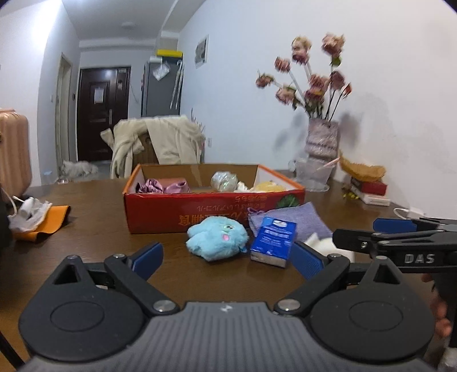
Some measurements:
Operator: need distance the mauve satin scrunchie near (x=154, y=186) to the brown wooden table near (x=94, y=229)
Answer in a sentence.
Robot: The distance separating the mauve satin scrunchie and the brown wooden table is roughly 16.2 cm.
Operator: In the real world, how wide is the light-blue plush toy? Answer in a sentence.
Robot: The true width of the light-blue plush toy is 8.9 cm.
Operator: Between the blue tissue pack and the mauve satin scrunchie, which is nearer the lens? Answer in a sentence.
Robot: Of the mauve satin scrunchie and the blue tissue pack, nearest the camera position is the blue tissue pack.
Operator: Please determine how far apart the red cardboard box near (x=211, y=212) and the light-blue plush toy near (x=217, y=238) are. Answer in a sentence.
Robot: The distance from the red cardboard box to the light-blue plush toy is 7.6 cm.
Operator: Kindly provide the distance between the white sponge near (x=321, y=243) and the lilac fabric pouch near (x=286, y=219). Answer in a sentence.
Robot: Taking depth into account, the white sponge and the lilac fabric pouch are 10.0 cm apart.
Operator: Camera distance of the brown wooden table? Answer in a sentence.
Robot: From the lens, the brown wooden table is about 32.3 cm away.
